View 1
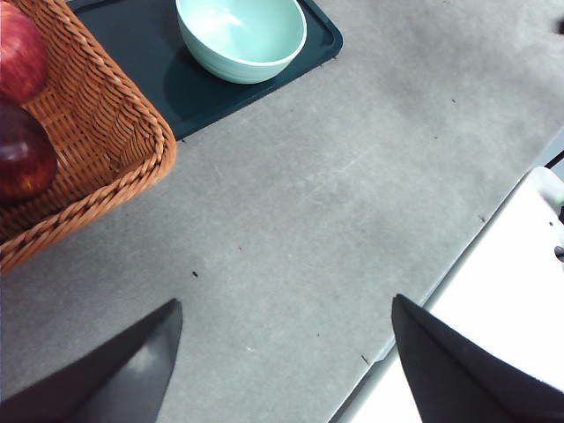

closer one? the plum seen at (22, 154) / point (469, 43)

That would be the plum seen at (22, 154).

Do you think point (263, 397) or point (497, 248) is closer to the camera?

point (263, 397)

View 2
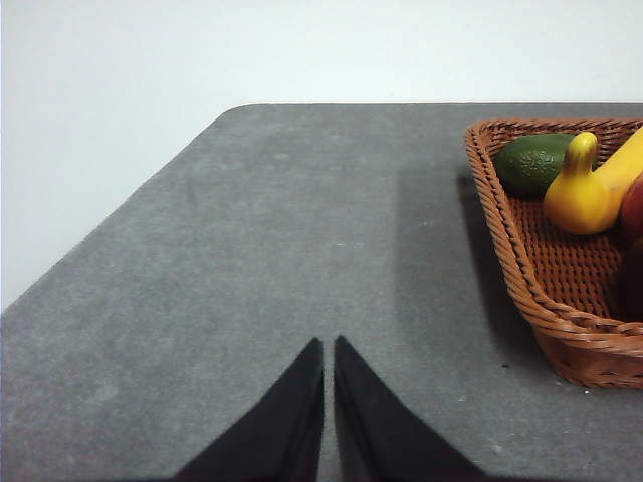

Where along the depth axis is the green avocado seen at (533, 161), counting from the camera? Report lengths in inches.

15.0 inches, roughly.

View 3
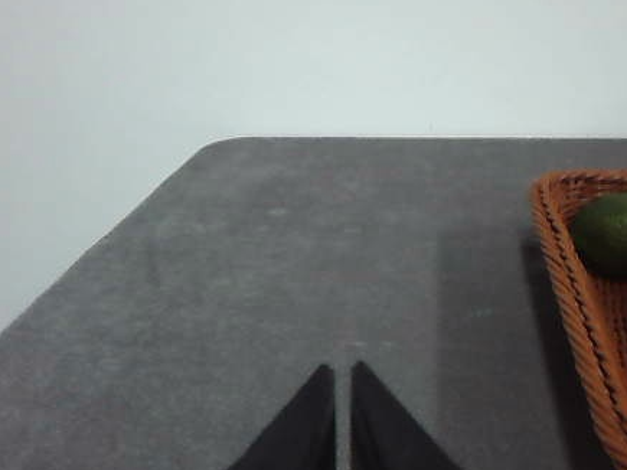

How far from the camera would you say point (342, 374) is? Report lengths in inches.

It's 14.4 inches away.

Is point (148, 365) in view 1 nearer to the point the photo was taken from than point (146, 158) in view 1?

Yes

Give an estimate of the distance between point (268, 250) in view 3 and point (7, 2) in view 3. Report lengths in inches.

Best guess: 18.5 inches.

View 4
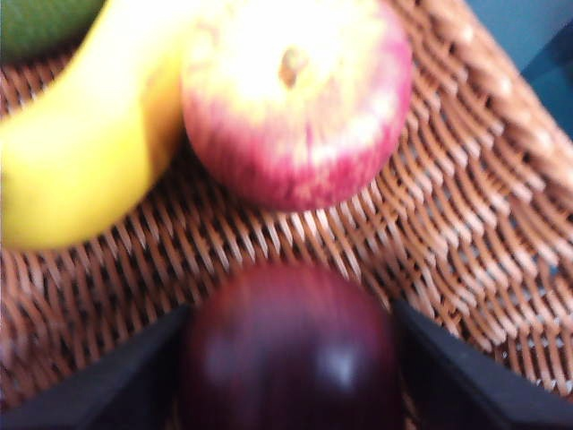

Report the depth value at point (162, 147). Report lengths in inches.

Around 5.1 inches.

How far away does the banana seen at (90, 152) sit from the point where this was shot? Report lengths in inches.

The depth is 4.1 inches.

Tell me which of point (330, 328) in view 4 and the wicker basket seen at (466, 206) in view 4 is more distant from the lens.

My answer is the wicker basket seen at (466, 206) in view 4.

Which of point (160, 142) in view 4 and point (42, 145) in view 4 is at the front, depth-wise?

Point (42, 145) in view 4 sits closer.

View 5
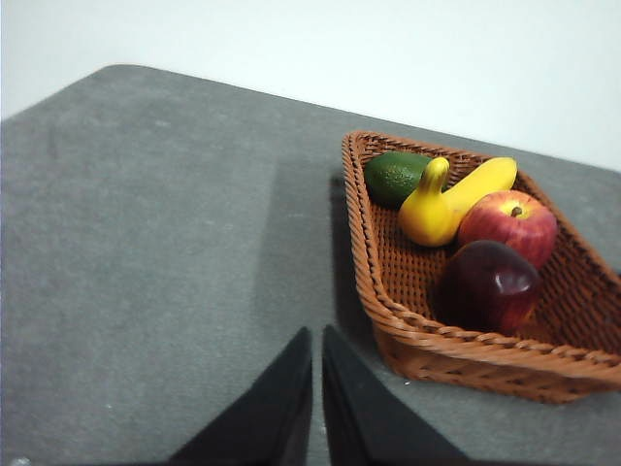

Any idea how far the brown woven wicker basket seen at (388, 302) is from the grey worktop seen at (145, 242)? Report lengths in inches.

Straight line: 7.7 inches.

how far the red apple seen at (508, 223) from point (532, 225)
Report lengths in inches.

Somewhere around 0.6 inches.

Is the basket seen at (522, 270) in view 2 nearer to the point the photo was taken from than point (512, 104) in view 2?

Yes

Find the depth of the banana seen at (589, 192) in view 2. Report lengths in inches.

Around 12.0 inches.

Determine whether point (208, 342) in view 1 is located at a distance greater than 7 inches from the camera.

Yes

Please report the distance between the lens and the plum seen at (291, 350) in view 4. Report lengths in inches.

Looks like 3.3 inches.

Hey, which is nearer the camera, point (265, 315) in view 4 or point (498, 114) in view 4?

The closer one is point (265, 315) in view 4.

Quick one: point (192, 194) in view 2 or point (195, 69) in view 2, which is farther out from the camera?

Point (195, 69) in view 2 sits farther back.

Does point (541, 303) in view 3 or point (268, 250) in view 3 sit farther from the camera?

Point (268, 250) in view 3 is more distant.

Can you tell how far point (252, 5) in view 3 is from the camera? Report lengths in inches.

Close to 28.0 inches.

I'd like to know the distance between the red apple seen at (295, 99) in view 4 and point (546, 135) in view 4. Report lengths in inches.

2.9 inches or so.

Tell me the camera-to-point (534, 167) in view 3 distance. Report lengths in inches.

About 25.3 inches from the camera.

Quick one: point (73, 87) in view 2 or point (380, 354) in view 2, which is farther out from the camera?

point (73, 87) in view 2

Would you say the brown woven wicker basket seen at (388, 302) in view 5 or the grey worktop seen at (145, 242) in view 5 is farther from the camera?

The grey worktop is more distant.

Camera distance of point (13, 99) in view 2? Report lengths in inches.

29.8 inches from the camera.

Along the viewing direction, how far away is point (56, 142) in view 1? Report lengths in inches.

Close to 12.2 inches.

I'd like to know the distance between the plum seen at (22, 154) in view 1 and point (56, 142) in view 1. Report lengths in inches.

I'd say 2.7 inches.

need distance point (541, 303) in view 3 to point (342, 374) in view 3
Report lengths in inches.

Straight line: 5.6 inches.

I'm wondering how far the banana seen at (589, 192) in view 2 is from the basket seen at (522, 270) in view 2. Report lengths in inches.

approx 4.2 inches

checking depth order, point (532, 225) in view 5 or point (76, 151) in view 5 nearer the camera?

Point (532, 225) in view 5 is closer.

